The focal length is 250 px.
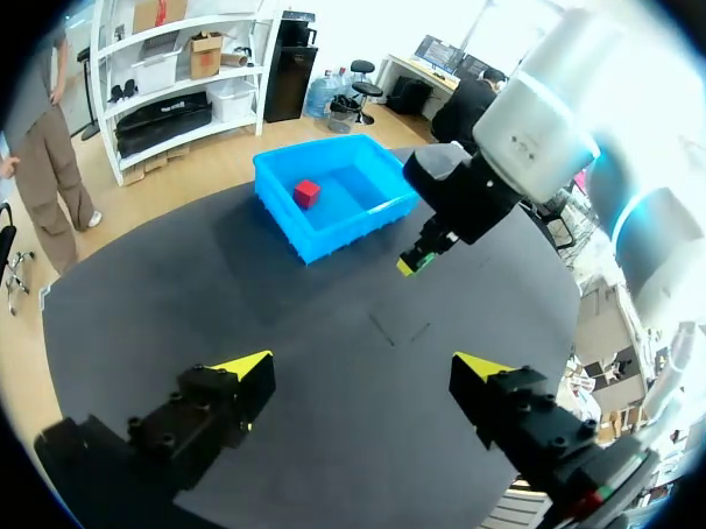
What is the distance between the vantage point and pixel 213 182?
4.012ft

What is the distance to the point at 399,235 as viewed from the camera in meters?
0.40

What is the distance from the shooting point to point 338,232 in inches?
11.60

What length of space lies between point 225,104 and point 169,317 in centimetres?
159.3

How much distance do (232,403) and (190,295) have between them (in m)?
0.25

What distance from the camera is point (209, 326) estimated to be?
24.3 centimetres

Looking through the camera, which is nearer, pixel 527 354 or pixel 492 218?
pixel 492 218

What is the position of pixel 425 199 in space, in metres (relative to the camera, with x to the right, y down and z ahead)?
(0.072, -0.065, 0.231)

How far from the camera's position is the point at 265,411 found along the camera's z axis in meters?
0.21

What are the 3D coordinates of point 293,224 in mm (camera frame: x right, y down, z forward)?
(-75, -50, 298)

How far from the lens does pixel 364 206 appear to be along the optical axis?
40.7 centimetres

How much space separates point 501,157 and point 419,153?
98 millimetres

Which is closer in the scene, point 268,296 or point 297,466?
point 297,466

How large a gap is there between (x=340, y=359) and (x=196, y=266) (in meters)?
0.22

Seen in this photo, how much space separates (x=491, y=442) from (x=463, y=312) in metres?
0.32

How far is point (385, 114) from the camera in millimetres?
2329

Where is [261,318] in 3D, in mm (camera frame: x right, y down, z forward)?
(-107, 63, 269)

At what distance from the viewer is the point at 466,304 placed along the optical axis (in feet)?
1.21

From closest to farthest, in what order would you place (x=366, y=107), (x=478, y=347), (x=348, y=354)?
(x=348, y=354)
(x=478, y=347)
(x=366, y=107)

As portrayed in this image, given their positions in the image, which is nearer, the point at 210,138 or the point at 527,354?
the point at 527,354

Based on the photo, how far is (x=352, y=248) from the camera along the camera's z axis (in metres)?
0.36

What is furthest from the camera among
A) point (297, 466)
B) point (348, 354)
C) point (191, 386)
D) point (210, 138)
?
point (210, 138)

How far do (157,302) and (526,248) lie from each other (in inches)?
30.12
